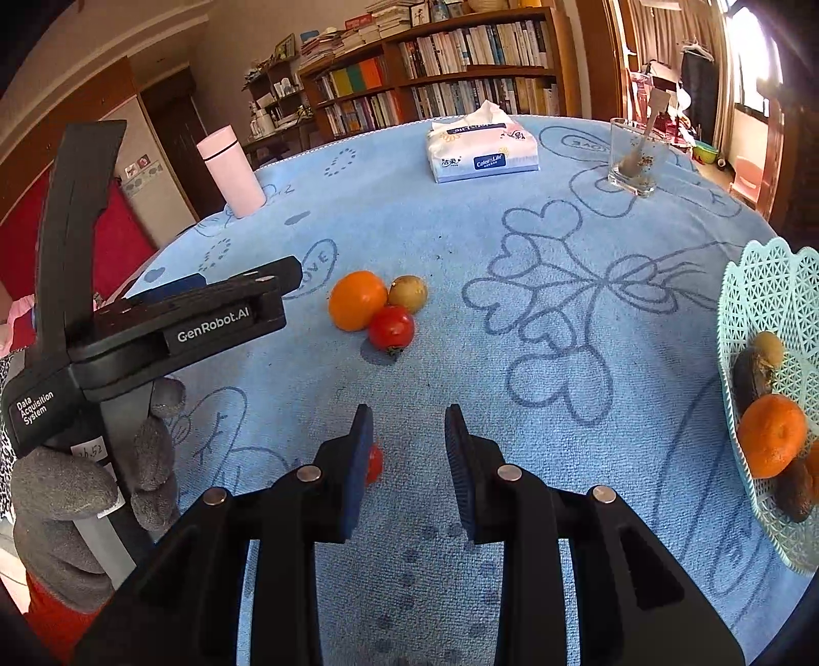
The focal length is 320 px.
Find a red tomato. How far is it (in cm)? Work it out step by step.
Position in the image: (392, 328)
Opposite edges: (368, 326), (415, 331)
Span in the image = √((415 - 368)² + (331 - 326)²) = 47 px
Actual span ≈ 2.8 cm
Distance from the camera = focal length · actual span / span in the image = 320 · 2.8 / 47 = 19.1 cm
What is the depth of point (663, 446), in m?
0.111
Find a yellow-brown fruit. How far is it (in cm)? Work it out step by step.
Position in the image: (408, 293)
Opposite edges: (391, 285), (427, 301)
Span in the image = √((427 - 391)² + (301 - 285)²) = 39 px
Actual span ≈ 2.5 cm
Distance from the camera = focal length · actual span / span in the image = 320 · 2.5 / 39 = 20.5 cm
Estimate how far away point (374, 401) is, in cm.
17.5
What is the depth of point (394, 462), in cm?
15.0
